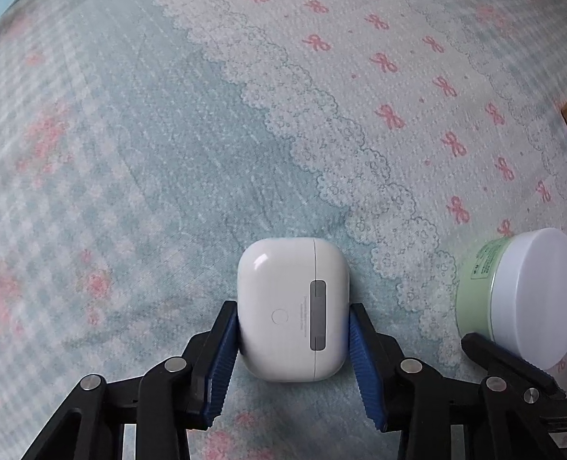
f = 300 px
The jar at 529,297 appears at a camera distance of 9 cm.
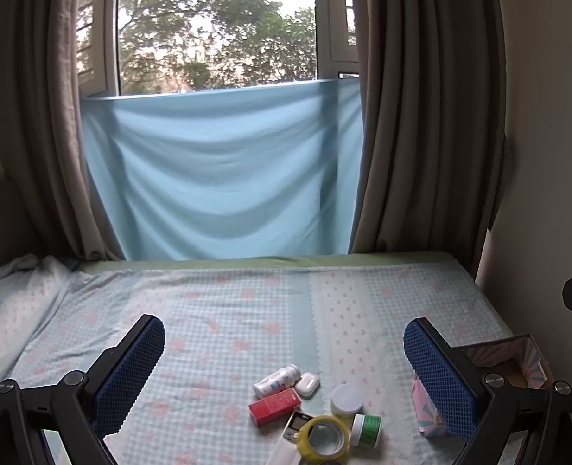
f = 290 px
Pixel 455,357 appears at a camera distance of 8 cm.
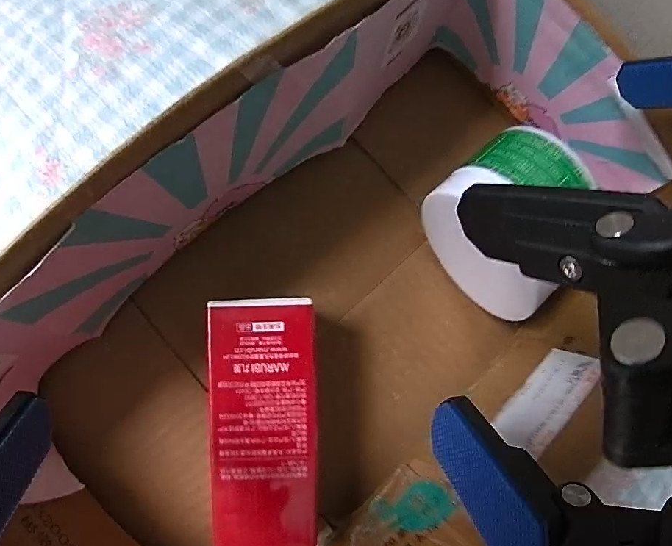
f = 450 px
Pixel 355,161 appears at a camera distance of 22 cm.
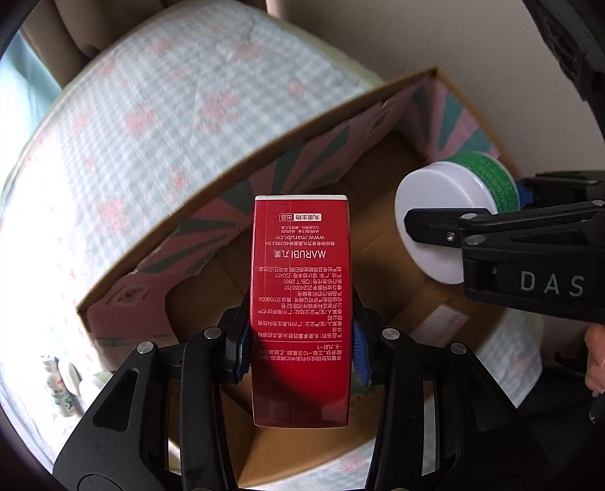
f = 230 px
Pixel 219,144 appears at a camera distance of 21 cm.
